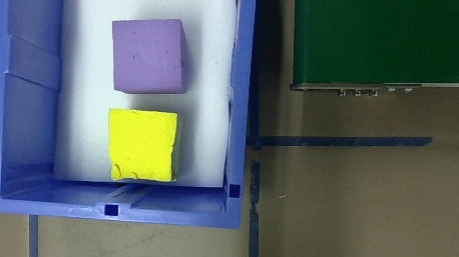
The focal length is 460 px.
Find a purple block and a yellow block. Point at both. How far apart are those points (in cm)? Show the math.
Purple block: pixel (148, 55), depth ~ 41.1 cm
Yellow block: pixel (144, 144), depth ~ 41.4 cm
Gap across the image ~ 7.9 cm
Depth gap = 41.4 - 41.1 = 0.3 cm
Distance = sqrt(gap across the image**2 + depth gap**2) = sqrt(7.9**2 + 0.3**2) = 7.9 cm
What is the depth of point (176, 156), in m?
0.442
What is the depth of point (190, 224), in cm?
37.7
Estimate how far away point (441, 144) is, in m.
0.487
